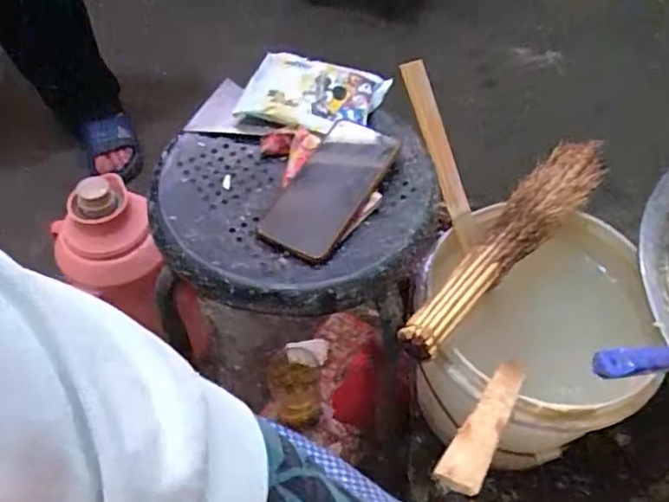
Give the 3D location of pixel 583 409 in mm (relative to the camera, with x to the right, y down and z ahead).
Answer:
(234, 149, 559)

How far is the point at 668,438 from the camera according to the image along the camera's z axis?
0.704 meters

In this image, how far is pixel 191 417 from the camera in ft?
0.639

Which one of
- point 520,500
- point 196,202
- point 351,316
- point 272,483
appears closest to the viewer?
point 272,483

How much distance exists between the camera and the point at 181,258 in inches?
22.15

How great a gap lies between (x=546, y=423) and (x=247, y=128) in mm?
432

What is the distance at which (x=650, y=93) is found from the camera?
1.691 metres

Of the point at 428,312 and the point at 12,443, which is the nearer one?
the point at 12,443

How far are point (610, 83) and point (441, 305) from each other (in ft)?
4.723

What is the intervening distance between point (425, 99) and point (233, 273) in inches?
10.67

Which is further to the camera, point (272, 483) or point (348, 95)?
point (348, 95)

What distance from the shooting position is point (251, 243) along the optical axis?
571mm

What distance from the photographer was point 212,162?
64.4 cm

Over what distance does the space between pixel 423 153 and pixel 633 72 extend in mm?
1375

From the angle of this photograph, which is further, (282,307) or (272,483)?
(282,307)

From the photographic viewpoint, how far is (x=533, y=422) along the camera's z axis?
57.0cm

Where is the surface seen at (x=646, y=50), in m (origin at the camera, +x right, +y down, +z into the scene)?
(0.868, -0.559, 1.660)

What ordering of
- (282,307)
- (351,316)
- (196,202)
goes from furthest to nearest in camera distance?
(351,316) → (196,202) → (282,307)

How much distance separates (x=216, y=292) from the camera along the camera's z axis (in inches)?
21.46

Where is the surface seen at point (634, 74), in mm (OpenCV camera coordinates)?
(855, -505, 1697)

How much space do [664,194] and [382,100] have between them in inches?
13.65

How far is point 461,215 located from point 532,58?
1067 millimetres

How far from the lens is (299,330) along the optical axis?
103.3 cm
